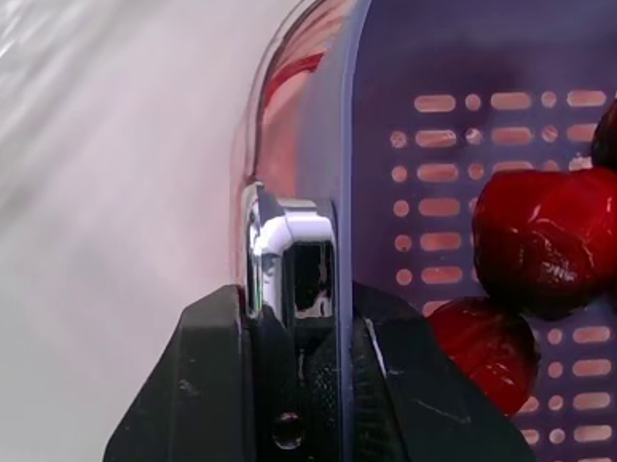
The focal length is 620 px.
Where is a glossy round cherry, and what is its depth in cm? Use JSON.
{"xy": [482, 338], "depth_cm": 12.3}
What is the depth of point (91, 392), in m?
0.208
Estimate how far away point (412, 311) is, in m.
0.081
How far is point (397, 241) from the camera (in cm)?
13.8
